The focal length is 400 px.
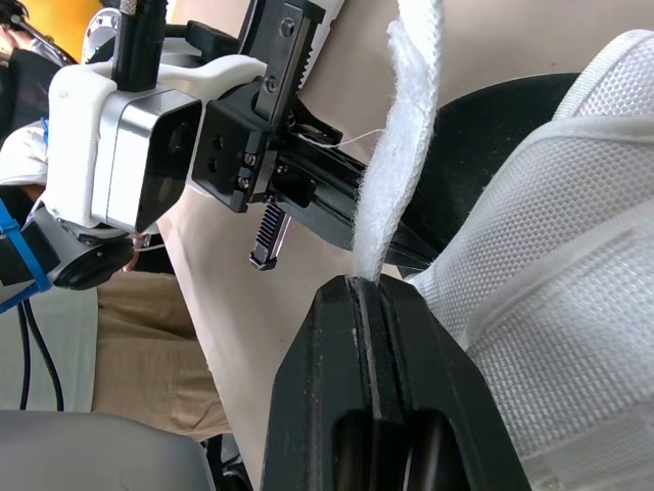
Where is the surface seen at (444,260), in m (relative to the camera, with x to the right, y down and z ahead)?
(0.030, 0.004, 0.106)

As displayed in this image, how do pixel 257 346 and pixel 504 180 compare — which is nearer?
pixel 504 180

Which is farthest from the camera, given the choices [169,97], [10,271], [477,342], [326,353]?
[10,271]

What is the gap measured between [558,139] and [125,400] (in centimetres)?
78.4

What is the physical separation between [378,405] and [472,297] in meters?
0.04

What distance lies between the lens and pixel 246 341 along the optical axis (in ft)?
0.95

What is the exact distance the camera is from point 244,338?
0.964 feet

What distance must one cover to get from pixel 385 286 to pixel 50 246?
289 mm

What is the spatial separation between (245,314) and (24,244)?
16.0cm

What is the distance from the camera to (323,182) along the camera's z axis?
15.3cm

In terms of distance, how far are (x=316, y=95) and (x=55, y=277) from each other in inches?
8.82

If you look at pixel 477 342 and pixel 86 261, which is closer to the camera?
pixel 477 342

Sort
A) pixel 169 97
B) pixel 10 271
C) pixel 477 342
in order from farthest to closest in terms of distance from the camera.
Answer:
pixel 10 271 → pixel 169 97 → pixel 477 342

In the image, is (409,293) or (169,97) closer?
(409,293)

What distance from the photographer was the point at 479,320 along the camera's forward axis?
0.294 feet

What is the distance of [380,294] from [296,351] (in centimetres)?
2.2

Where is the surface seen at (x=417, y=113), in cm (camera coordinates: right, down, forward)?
(1.8, -2.7, 8.0)

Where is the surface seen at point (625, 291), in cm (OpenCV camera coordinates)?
(5.3, 0.8, 7.1)

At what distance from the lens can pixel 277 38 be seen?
143 millimetres

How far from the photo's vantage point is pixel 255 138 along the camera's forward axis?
0.14 metres

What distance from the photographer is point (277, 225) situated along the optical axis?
0.19 metres

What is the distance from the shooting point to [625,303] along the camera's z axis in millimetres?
70

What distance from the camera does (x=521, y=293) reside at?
3.25 inches
